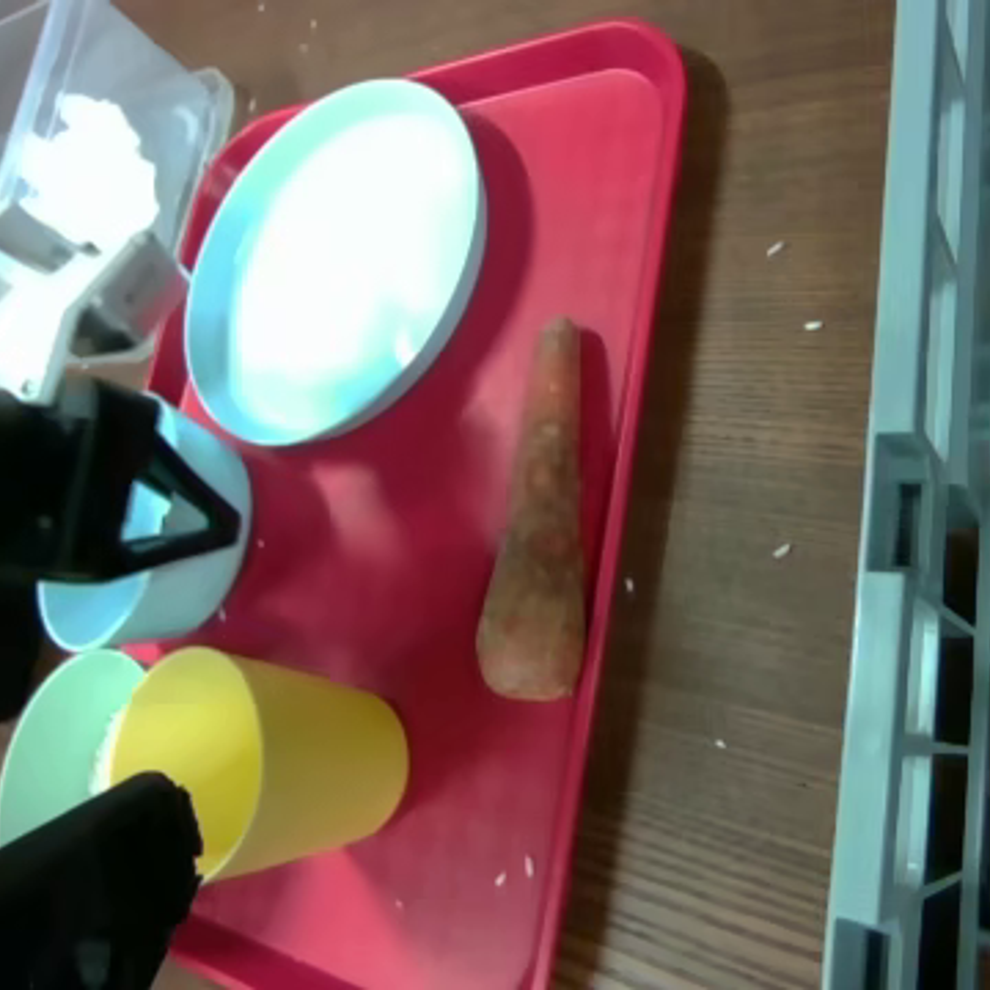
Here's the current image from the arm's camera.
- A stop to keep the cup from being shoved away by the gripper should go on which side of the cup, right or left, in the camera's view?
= left
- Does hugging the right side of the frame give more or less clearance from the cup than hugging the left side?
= more
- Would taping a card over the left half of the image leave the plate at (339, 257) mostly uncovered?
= no
